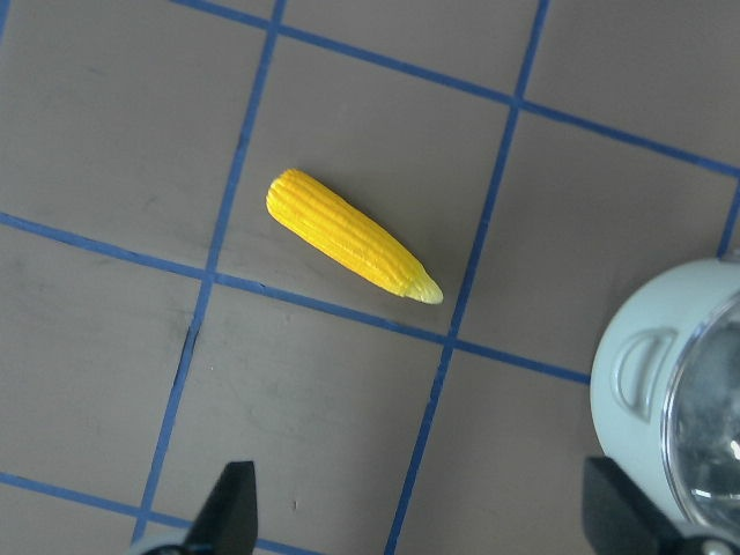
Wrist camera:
depth from camera for the point at column 660, row 273
Use a full sentence.

The point at column 660, row 273 is at a depth of 53.2 cm.

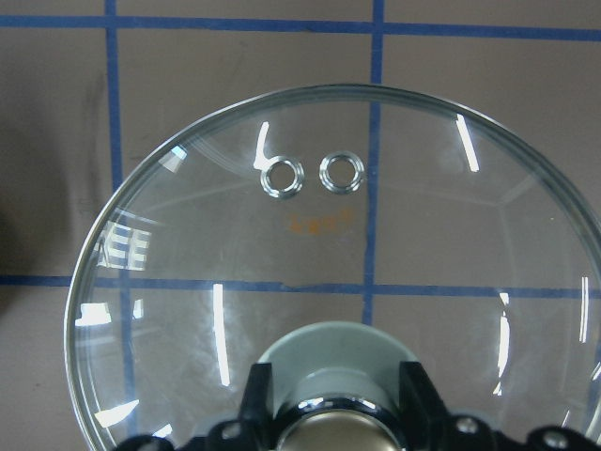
depth from camera for the point at column 161, row 83
Use a full sentence.

The point at column 161, row 83 is at a depth of 39.2 cm.

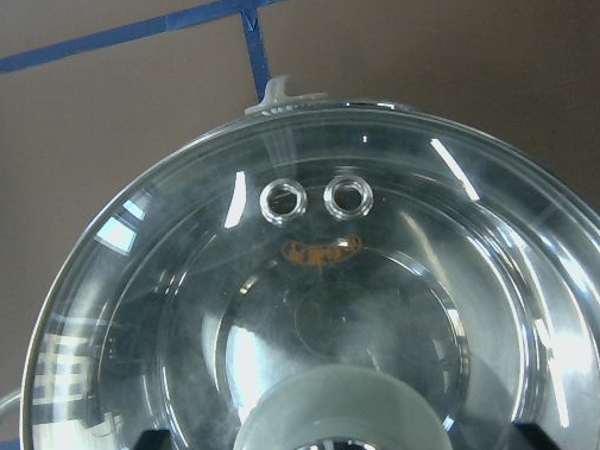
depth from camera for the point at column 71, row 105
Use a full sentence.

The point at column 71, row 105 is at a depth of 34.0 cm.

